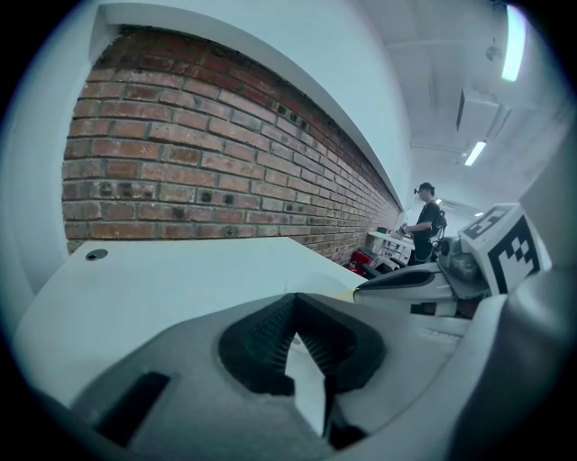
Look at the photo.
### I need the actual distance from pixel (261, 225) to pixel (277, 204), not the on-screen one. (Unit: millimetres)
Roughly 117 millimetres

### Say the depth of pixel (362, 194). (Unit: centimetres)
Roughly 117.6 centimetres

